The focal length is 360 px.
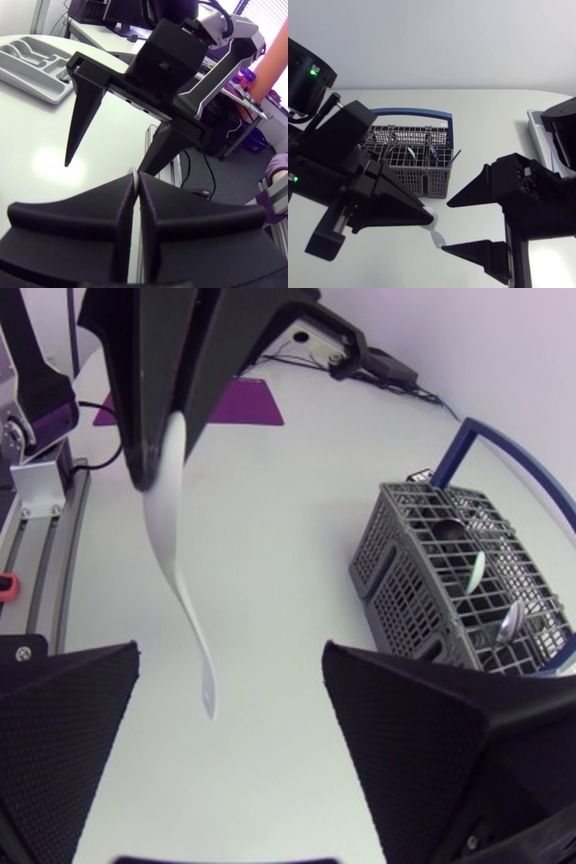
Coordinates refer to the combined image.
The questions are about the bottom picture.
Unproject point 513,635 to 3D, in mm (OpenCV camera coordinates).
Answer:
(160, 43, 219)

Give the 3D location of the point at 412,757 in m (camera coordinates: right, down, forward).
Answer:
(0.026, 0.037, 0.065)

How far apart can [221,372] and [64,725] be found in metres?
0.091

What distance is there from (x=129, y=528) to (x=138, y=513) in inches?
1.16

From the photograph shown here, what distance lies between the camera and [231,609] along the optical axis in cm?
35.4

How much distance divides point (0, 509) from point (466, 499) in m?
1.819

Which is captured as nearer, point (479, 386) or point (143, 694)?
point (143, 694)

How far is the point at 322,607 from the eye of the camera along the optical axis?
378 mm

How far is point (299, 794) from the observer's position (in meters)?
0.253

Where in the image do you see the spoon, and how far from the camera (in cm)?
(165, 522), 8.0 cm

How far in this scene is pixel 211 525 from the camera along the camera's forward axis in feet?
1.389

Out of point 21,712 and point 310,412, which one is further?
point 310,412

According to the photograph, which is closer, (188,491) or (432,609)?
(432,609)

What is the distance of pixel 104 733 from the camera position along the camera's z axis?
8.0 cm

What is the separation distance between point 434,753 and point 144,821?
253 mm

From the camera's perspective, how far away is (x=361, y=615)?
37.9cm

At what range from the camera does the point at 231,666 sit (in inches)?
12.39

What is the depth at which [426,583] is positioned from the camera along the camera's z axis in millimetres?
275
